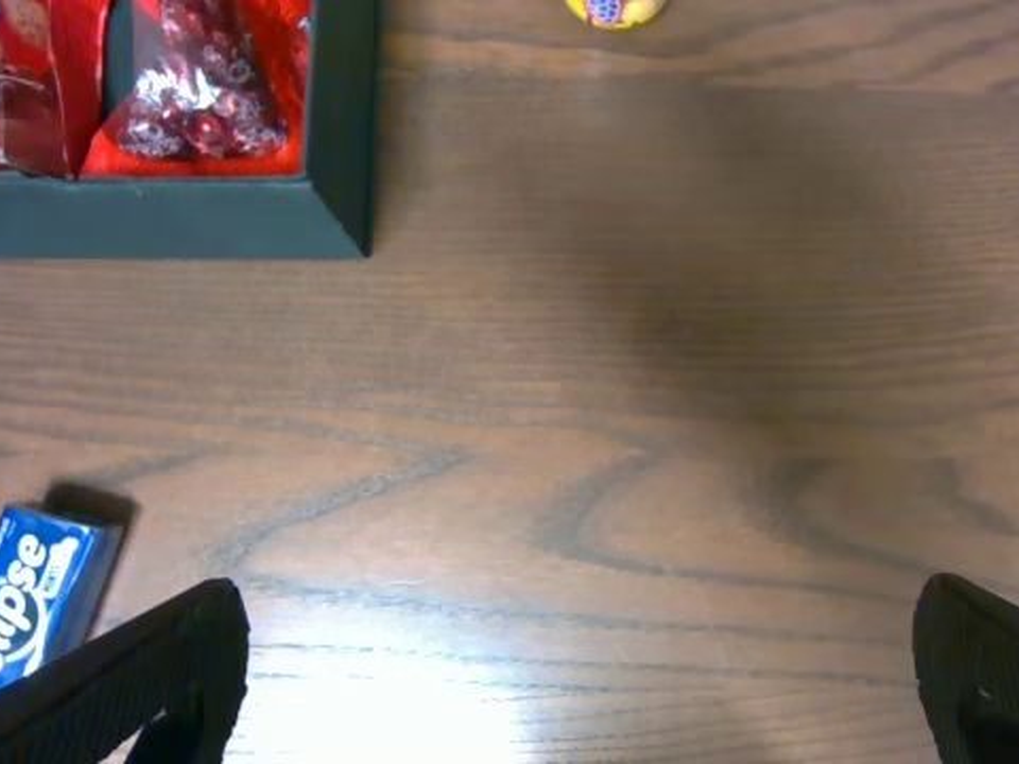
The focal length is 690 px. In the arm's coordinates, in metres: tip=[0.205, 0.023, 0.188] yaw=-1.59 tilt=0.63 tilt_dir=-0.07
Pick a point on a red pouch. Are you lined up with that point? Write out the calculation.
Red pouch: pixel (206, 119)
Where the gripper would land if it went straight down: (553, 558)
Offset right in the image ≈ -0.141 m
Offset up in the image ≈ 0.172 m
Image right, in the arm's axes = (cos(yaw), sin(yaw)) = (cos(-1.59), sin(-1.59)) = (-0.019, -1.000)
Image up, in the arm's axes = (-sin(yaw), cos(yaw)) = (1.000, -0.019)
Move = offset right × image right + offset up × image up = -0.141 × (-0.019, -1.000) + 0.172 × (1.000, -0.019) = (0.175, 0.138) m
Goal = tip + move = (0.205, 0.023) + (0.175, 0.138) = (0.380, 0.161) m
Distance to move = √(0.175² + 0.138²) = 0.223 m
Lined up (within 0.02 m)? 0.223 ≥ 0.02, so no
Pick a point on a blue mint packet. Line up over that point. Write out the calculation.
Blue mint packet: pixel (22, 624)
Where the gripper would land if it went straight down: (553, 558)
Offset right in the image ≈ -0.200 m
Offset up in the image ≈ -0.025 m
Image right, in the arm's axes = (cos(yaw), sin(yaw)) = (cos(-1.59), sin(-1.59)) = (-0.019, -1.000)
Image up, in the arm's axes = (-sin(yaw), cos(yaw)) = (1.000, -0.019)
Move = offset right × image right + offset up × image up = -0.200 × (-0.019, -1.000) + (-0.025) × (1.000, -0.019) = (-0.021, 0.200) m
Goal = tip + move = (0.205, 0.023) + (-0.021, 0.200) = (0.184, 0.223) m
Distance to move = √((-0.021)² + 0.200²) = 0.201 m
Lined up to begin with (within 0.02 m)? 0.201 ≥ 0.02, so no
